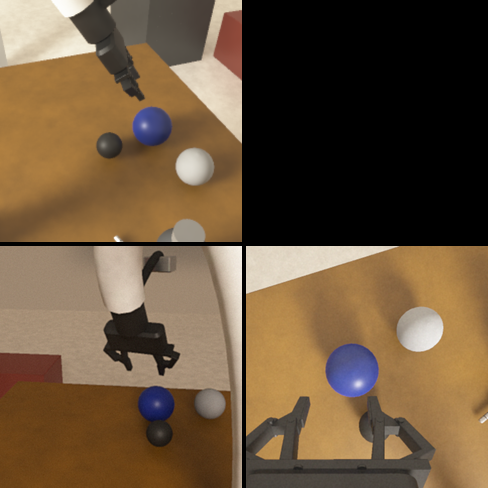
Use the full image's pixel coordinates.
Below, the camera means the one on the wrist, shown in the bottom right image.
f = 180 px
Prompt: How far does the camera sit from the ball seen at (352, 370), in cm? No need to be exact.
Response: Somewhere near 20 centimeters.

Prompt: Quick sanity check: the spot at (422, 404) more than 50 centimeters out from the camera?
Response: no

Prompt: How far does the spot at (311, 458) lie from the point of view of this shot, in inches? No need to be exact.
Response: Roughly 10 inches from the viewpoint.

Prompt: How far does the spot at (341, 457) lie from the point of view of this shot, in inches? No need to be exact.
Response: About 10 inches from the camera.

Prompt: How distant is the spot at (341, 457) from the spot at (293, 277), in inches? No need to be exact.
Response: Approximately 38 inches.

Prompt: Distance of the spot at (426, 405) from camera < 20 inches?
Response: yes

